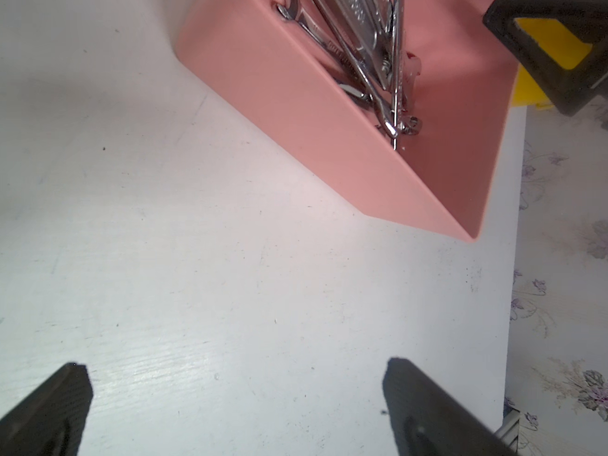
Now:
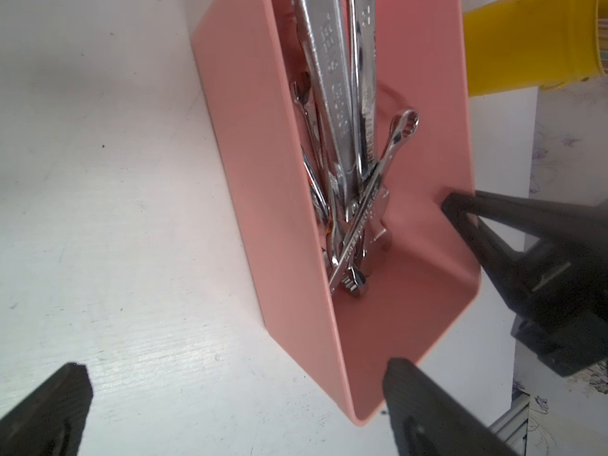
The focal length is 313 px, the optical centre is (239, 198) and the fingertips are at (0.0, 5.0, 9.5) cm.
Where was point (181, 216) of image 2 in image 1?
[183, 226]
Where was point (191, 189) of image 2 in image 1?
[194, 198]
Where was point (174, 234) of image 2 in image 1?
[176, 244]
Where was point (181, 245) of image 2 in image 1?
[183, 256]
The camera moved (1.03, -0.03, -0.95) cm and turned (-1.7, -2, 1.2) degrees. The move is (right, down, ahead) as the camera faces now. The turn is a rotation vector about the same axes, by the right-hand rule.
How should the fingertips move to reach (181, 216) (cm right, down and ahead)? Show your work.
Same point in image 1: (183, 226)
Lens distortion: small
Corrected for the turn = (183, 226) rotated by (1.7, 2, -1.2) degrees = (195, 218)
Parallax in x = 195 - 181 = 14 px
Pixels from centre = 195 - 239 = -44 px
Depth = (focal length × move right - pixels from centre × move ahead) / parallax = (313 × 1.03 - (-44) × (-0.95)) / 14 = (322.39 - 41.8) / 14 = 280.59 / 14 = 20.0 cm
Right of the camera = (x - centre x) × depth / focal length = (181 - 239) × 20.0 / 313 = -3.7 cm
Down from the camera = (y - centre y) × depth / focal length = (216 - 198) × 20.0 / 313 = 1.2 cm
From the fingertips = (right, down, depth) - fingertips = (-3.7, 1.2, 20.0) - (0.0, 5.0, 9.5) = (-3.7, -3.8, 10.5) cm
Between the fingers? no
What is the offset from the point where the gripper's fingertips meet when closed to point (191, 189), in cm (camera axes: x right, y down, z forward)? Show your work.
Same point in image 1: (194, 198)
Lens distortion: small
Corrected for the turn = (194, 198) rotated by (1.7, 2, -1.2) degrees = (205, 190)
Parallax in x = 205 - 191 = 14 px
Pixels from centre = 205 - 239 = -34 px
Depth = (focal length × move right - pixels from centre × move ahead) / parallax = (313 × 1.03 - (-34) × (-0.95)) / 14 = (322.39 - 32.3) / 14 = 290.09 / 14 = 20.7 cm
Right of the camera = (x - centre x) × depth / focal length = (191 - 239) × 20.7 / 313 = -3.2 cm
Down from the camera = (y - centre y) × depth / focal length = (189 - 198) × 20.7 / 313 = -0.6 cm
From the fingertips = (right, down, depth) - fingertips = (-3.2, -0.6, 20.7) - (0.0, 5.0, 9.5) = (-3.2, -5.6, 11.2) cm
Between the fingers? no
